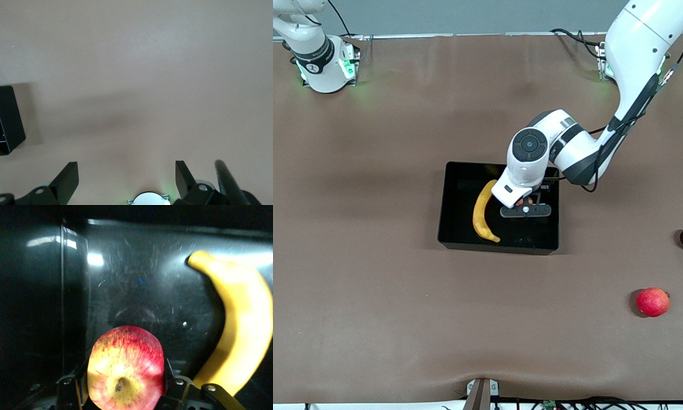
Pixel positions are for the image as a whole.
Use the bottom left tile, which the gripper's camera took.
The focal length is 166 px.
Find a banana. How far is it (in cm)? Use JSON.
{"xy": [243, 329], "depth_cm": 15.5}
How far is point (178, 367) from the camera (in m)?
0.208
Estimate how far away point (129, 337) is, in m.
0.136
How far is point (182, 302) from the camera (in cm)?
19.0
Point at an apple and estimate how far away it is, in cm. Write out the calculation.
Location: (126, 365)
Edge pixels: (87, 367), (164, 367)
Size in the image = 164 - 87 = 77 px
Actual size: about 5.9 cm
Distance = focal length * actual size / size in the image = 166 * 5.9 / 77 = 12.7 cm
